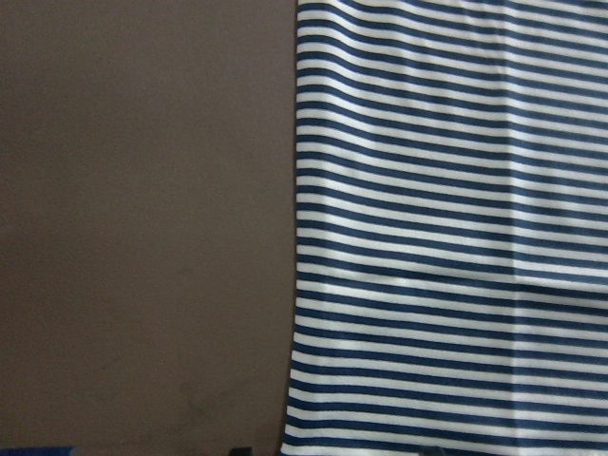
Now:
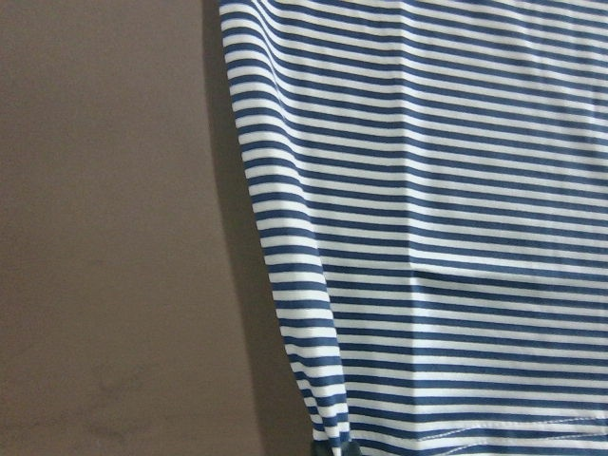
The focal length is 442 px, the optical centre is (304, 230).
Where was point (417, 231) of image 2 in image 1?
[523, 240]
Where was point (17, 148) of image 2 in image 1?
[105, 149]
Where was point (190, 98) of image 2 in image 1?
[282, 96]
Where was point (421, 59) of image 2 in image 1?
[527, 52]
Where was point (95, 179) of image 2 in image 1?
[184, 181]
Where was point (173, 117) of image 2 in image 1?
[264, 116]
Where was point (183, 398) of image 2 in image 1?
[275, 416]
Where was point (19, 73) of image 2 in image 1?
[106, 71]
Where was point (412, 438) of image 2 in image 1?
out of view
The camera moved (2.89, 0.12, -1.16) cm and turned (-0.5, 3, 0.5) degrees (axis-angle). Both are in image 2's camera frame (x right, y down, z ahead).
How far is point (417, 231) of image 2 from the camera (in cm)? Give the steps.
Same point in image 1: (523, 240)
Lens distortion: small
Without the rotation = (523, 240) rotated by (0.5, -3, -0.5) degrees = (495, 234)
Parallax in x = 495 - 417 = 78 px
Pixels from centre = 495 - 304 = 191 px
Depth = (focal length * move right - pixels from centre * move ahead) / parallax = (442 * 2.89 - 191 * (-1.16)) / 78 = (1277.38 - (-221.56)) / 78 = 1498.94 / 78 = 19.2 cm
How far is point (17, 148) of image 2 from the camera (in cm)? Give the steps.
Same point in image 1: (105, 149)
Lens distortion: small
Without the rotation = (105, 149) rotated by (0.5, -3, -0.5) degrees = (75, 145)
Parallax in x = 75 - 17 = 58 px
Pixels from centre = 75 - 304 = -229 px
Depth = (focal length * move right - pixels from centre * move ahead) / parallax = (442 * 2.89 - (-229) * (-1.16)) / 58 = (1277.38 - 265.64) / 58 = 1011.74 / 58 = 17.4 cm
